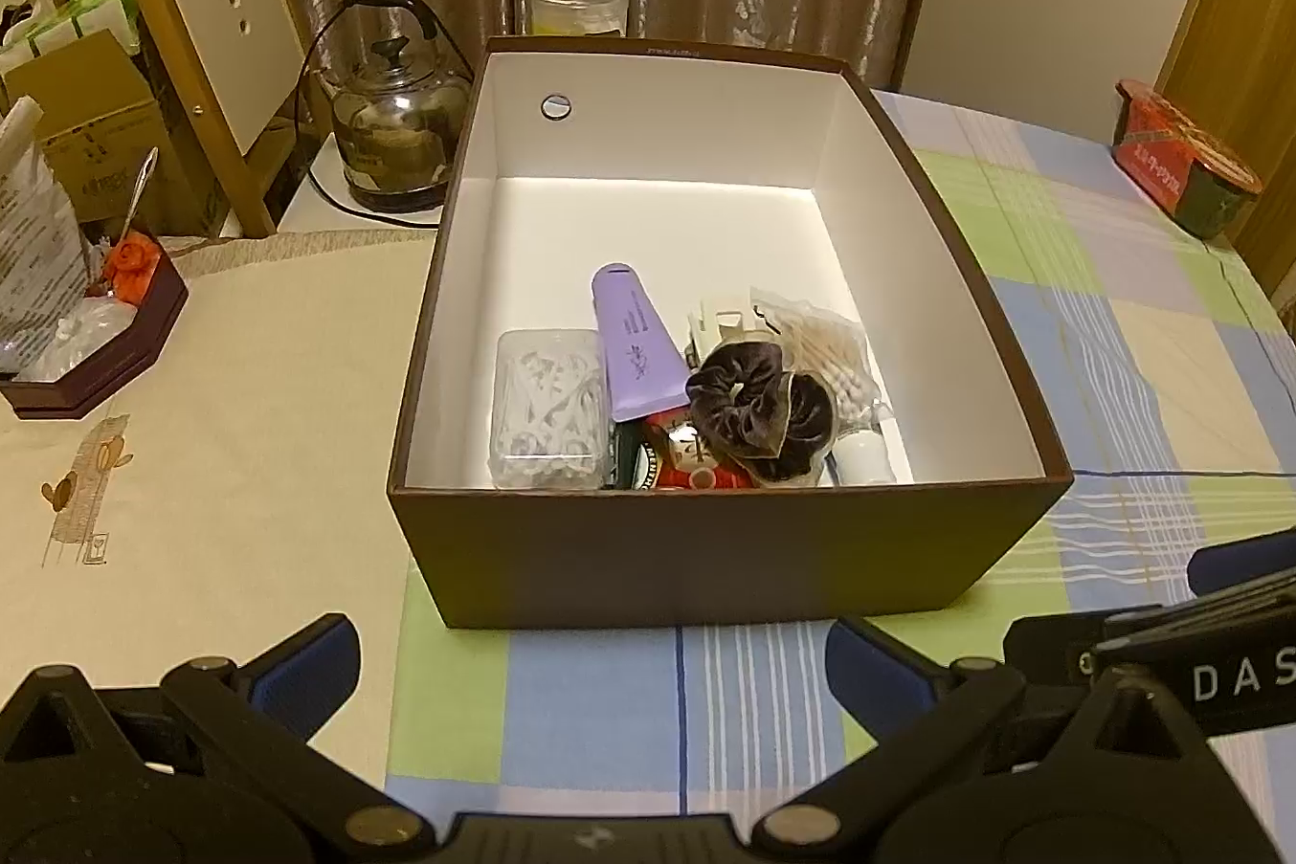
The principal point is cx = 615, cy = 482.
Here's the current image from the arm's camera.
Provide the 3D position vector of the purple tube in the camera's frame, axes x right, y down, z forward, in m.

(0.027, -0.038, 0.358)

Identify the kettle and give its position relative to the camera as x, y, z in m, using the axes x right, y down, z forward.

(-0.278, -0.469, 0.909)

